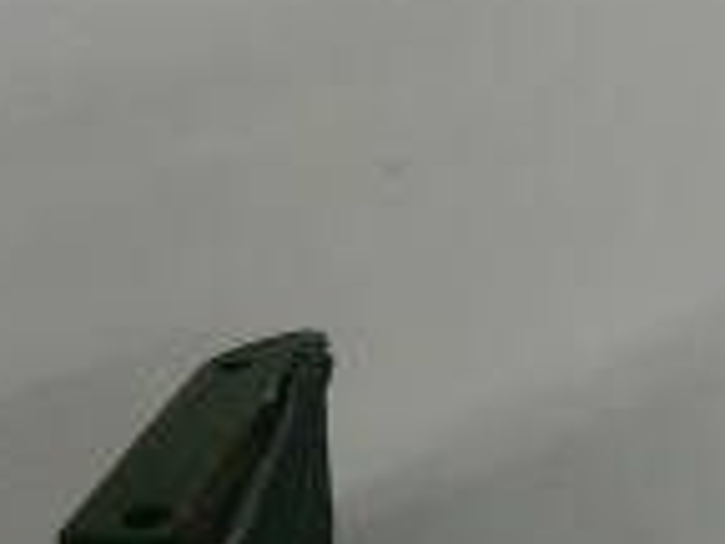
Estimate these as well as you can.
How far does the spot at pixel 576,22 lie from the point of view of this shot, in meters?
0.167 m.
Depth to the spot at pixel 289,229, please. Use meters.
0.147 m.
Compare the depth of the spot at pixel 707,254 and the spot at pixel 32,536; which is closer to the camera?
The spot at pixel 32,536.
